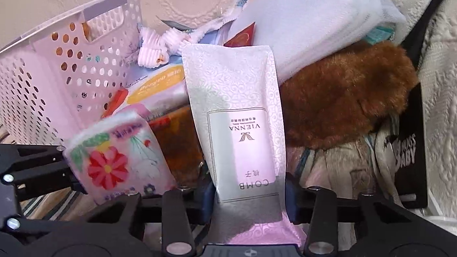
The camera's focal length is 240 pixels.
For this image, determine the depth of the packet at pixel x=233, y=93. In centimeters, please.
13.7 cm

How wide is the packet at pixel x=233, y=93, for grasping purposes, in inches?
1.9 in

